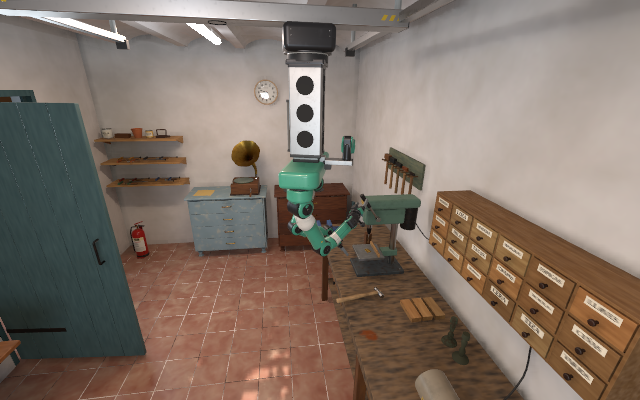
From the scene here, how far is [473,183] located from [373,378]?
113.2 cm

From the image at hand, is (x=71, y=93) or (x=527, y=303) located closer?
(x=527, y=303)

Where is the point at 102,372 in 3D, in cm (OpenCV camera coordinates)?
(-174.4, 138.3, 228.8)

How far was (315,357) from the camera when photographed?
2.444 m

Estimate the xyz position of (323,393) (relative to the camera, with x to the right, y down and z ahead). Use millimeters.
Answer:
(26, 1462, 2155)

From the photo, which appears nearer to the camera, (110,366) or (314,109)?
(314,109)

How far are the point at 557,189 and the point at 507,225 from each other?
21.8 cm

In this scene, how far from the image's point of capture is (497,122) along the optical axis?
139.2cm

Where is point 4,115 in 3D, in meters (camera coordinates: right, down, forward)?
(-1.877, -0.503, 1.697)

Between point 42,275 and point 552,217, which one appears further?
point 42,275

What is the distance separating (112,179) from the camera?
375.5 cm

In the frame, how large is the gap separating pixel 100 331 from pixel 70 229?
922 millimetres

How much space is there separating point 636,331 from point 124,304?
280.7 cm

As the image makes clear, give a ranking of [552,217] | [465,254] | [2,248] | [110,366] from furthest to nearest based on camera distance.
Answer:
1. [110,366]
2. [2,248]
3. [465,254]
4. [552,217]

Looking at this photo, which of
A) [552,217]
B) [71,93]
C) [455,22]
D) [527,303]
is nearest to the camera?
[527,303]

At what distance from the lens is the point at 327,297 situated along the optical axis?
3089mm

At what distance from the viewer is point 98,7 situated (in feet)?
3.575

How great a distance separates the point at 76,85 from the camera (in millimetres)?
3146

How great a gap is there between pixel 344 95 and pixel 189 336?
3.269 m

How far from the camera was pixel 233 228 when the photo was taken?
3746mm

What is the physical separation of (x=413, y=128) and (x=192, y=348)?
2.654 metres

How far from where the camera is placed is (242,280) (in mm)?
3411

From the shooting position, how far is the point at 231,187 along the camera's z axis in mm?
3607
